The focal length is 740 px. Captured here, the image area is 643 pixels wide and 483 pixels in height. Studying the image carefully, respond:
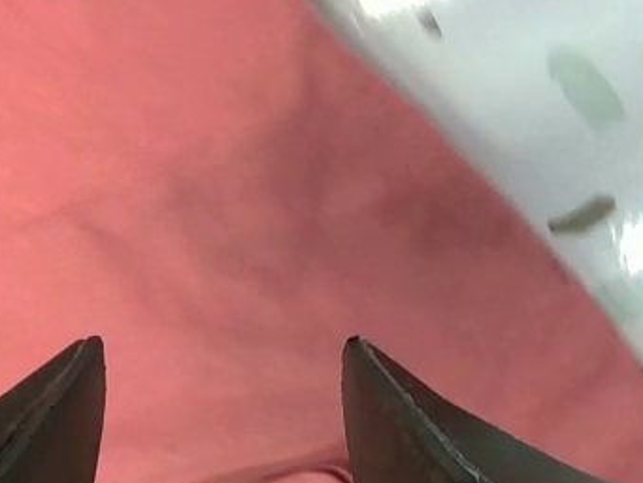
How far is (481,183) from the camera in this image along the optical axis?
0.174 metres

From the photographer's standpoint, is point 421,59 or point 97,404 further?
point 421,59

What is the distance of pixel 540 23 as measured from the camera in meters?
0.161

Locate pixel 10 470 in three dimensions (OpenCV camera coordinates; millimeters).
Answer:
(-35, 26, 80)

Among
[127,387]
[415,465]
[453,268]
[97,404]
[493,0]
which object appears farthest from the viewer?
[127,387]

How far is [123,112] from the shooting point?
7.45 inches

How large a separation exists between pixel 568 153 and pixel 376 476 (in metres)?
0.088

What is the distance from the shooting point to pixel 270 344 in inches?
7.90

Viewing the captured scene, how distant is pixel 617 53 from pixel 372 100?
0.051 meters

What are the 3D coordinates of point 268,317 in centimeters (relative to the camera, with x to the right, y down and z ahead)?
(-1.4, 2.0, 19.8)

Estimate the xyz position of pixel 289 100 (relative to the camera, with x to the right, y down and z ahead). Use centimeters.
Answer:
(-0.8, -3.3, 17.8)

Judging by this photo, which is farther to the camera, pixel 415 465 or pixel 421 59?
pixel 421 59

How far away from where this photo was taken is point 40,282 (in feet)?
0.698

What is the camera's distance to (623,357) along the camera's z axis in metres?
0.179

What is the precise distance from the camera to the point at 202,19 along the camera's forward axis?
17.7cm

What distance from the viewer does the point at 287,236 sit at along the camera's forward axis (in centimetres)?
18.9

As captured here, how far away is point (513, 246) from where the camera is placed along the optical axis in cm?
17.7

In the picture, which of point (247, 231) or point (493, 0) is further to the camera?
point (247, 231)

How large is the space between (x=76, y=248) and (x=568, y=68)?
0.439 ft

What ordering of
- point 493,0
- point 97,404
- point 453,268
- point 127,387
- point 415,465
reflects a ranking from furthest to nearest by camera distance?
point 127,387, point 453,268, point 493,0, point 97,404, point 415,465

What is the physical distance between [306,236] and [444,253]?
3.4cm

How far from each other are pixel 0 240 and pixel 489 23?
146 mm

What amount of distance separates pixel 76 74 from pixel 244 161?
0.051 metres
